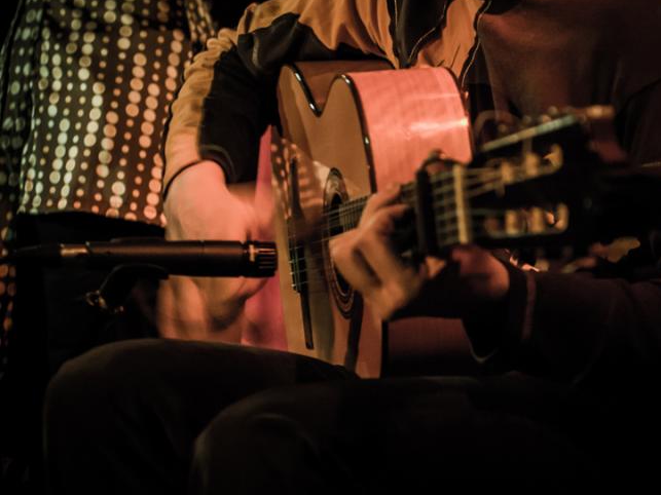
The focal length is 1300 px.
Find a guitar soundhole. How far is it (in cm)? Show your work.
Pixel: (334, 230)
Opposite edges: (332, 168), (345, 317)
Apparent size = sqrt((345 - 332)**2 + (317 - 168)**2) = 150 px
Physical size ~ 17.9 cm
Distance from the camera = focal length * physical size / apparent size = 1300 * 17.9 / 150 = 155.1 cm
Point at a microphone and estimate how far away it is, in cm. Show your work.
Pixel: (161, 257)
Opposite edges: (13, 253), (274, 259)
Apparent size = sqrt((274 - 13)**2 + (259 - 253)**2) = 261 px
Physical size ~ 30.9 cm
Distance from the camera = focal length * physical size / apparent size = 1300 * 30.9 / 261 = 153.9 cm
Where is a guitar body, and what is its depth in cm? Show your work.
Pixel: (343, 169)
Opposite edges: (325, 360), (371, 65)
Apparent size = sqrt((371 - 325)**2 + (360 - 65)**2) = 299 px
Physical size ~ 36.1 cm
Distance from the camera = focal length * physical size / apparent size = 1300 * 36.1 / 299 = 157.0 cm
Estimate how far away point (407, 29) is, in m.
1.68
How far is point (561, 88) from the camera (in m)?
1.46
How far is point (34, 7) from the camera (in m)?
2.12
